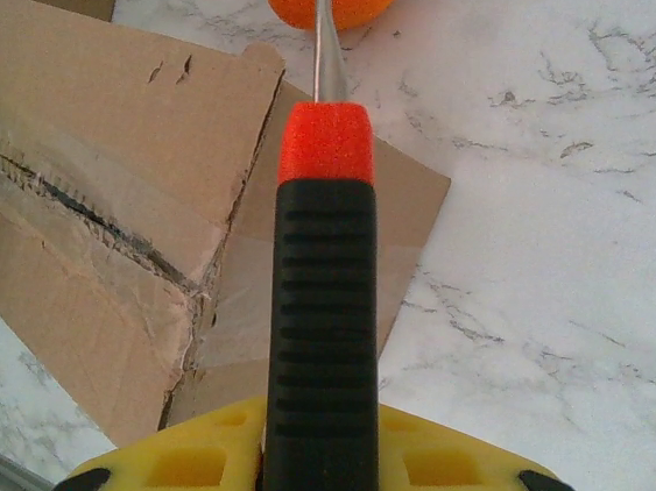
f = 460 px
- the knife at pixel x=321, y=313 z distance from camera: 6.0 centimetres
- camera depth of the surface at x=127, y=436: 14.2 centimetres
- measured distance the surface at x=316, y=250 to the knife at pixel x=321, y=313: 0.8 centimetres
